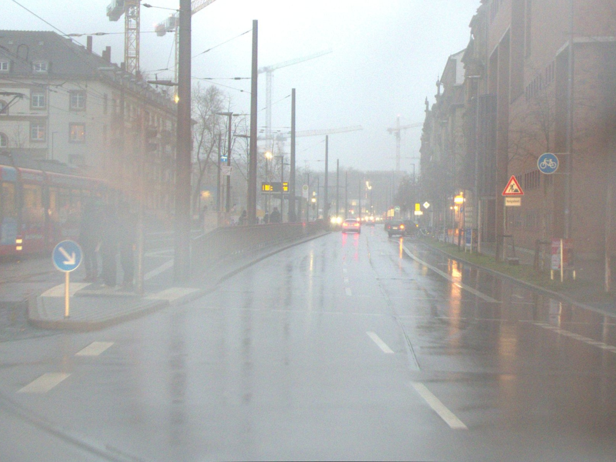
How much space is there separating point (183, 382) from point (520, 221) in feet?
108

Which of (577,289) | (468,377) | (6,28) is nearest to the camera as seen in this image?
(6,28)

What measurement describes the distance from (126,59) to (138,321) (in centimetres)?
348

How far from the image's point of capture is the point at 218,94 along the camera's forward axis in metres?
17.9

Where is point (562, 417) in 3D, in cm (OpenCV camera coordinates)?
(727, 531, 3765)

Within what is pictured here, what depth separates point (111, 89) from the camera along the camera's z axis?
694 inches

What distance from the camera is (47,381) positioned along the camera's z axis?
1752cm

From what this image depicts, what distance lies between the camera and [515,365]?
161ft

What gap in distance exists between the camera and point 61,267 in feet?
57.9

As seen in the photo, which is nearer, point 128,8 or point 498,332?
point 128,8

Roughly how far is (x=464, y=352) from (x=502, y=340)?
1.48m

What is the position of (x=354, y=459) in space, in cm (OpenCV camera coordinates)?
(30, 146, 850)

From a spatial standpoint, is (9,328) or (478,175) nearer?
(9,328)

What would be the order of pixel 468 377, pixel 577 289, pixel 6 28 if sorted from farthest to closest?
pixel 468 377, pixel 577 289, pixel 6 28

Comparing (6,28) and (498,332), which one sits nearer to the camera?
(6,28)

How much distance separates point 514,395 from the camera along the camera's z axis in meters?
48.8

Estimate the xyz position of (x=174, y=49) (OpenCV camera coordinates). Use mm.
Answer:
(-1795, -2419, 17694)

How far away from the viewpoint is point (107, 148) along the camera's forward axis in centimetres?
1767

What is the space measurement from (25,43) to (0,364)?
13.9 feet

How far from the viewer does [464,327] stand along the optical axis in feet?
161

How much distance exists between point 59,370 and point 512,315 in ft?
110

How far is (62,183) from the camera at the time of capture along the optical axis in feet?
57.9

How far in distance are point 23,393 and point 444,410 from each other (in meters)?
8.05
